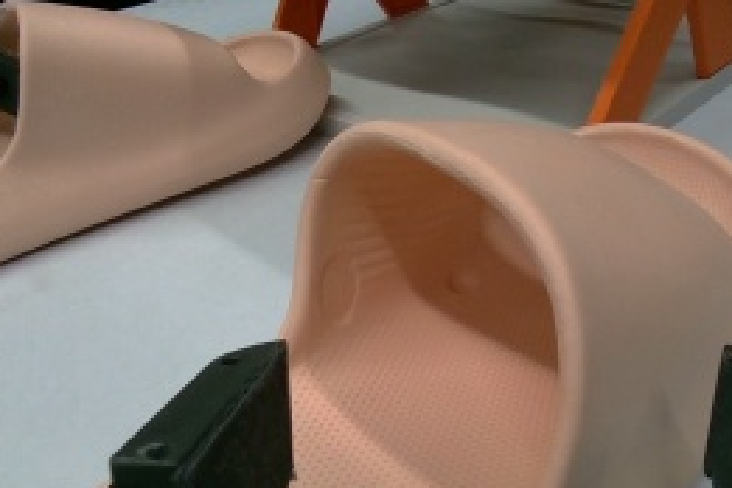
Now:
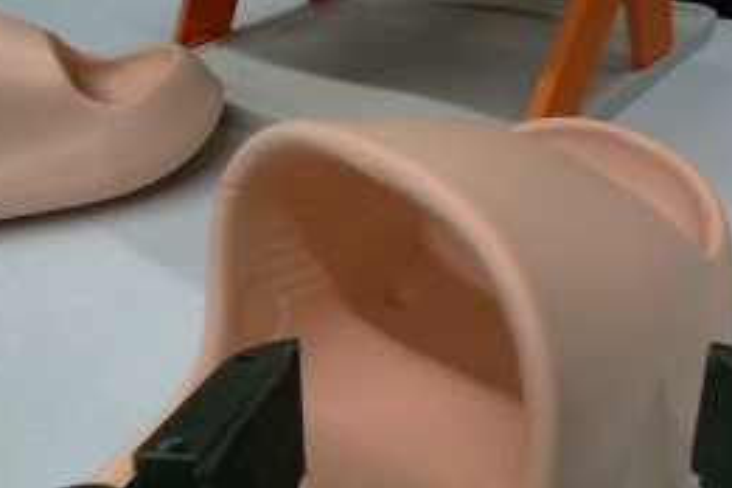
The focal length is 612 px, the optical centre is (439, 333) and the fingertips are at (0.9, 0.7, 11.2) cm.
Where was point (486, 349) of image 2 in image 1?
[534, 335]
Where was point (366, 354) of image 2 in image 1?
[424, 335]
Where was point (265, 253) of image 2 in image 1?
[344, 237]
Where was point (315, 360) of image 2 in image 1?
[380, 338]
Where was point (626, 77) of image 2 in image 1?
[689, 85]
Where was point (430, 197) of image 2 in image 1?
[492, 192]
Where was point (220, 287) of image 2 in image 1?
[305, 265]
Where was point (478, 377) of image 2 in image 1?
[526, 359]
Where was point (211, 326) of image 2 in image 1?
[296, 297]
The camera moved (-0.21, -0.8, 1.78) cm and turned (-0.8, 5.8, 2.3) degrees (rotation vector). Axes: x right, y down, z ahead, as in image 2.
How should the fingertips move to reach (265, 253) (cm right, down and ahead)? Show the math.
Same point in image 1: (344, 237)
Lens distortion: small
With the camera's turn undone = (344, 237) rotated by (0.8, -5.8, -2.3) degrees = (275, 231)
Parallax in y = 231 - 253 = -22 px
Pixels from centre = 231 - 333 = -102 px
Depth = (focal length * move down - pixels from centre * move ahead) / parallax = (612 * (-0.8) - (-102) * 1.78) / (-22) = (-489.6 - (-181.56)) / (-22) = -308.04 / (-22) = 14.0 cm
Right of the camera = (x - centre x) * depth / focal length = (265 - 439) * 14.0 / 612 = -4.0 cm
Down from the camera = (y - centre y) * depth / focal length = (253 - 333) * 14.0 / 612 = -1.8 cm
From the fingertips = (right, down, depth) - fingertips = (-4.0, -1.8, 14.0) - (0.9, 0.7, 11.2) = (-4.9, -2.5, 2.8) cm
Between the fingers? no
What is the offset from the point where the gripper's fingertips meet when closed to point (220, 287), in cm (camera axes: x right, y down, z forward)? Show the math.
Same point in image 1: (305, 265)
Lens distortion: small
With the camera's turn undone = (305, 265) rotated by (0.8, -5.8, -2.3) degrees = (235, 261)
Parallax in y = 261 - 287 = -26 px
Pixels from centre = 261 - 333 = -72 px
Depth = (focal length * move down - pixels from centre * move ahead) / parallax = (612 * (-0.8) - (-72) * 1.78) / (-26) = (-489.6 - (-128.16)) / (-26) = -361.44 / (-26) = 13.9 cm
Right of the camera = (x - centre x) * depth / focal length = (220 - 439) * 13.9 / 612 = -5.0 cm
Down from the camera = (y - centre y) * depth / focal length = (287 - 333) * 13.9 / 612 = -1.0 cm
From the fingertips = (right, down, depth) - fingertips = (-5.0, -1.0, 13.9) - (0.9, 0.7, 11.2) = (-5.9, -1.7, 2.7) cm
Between the fingers? no
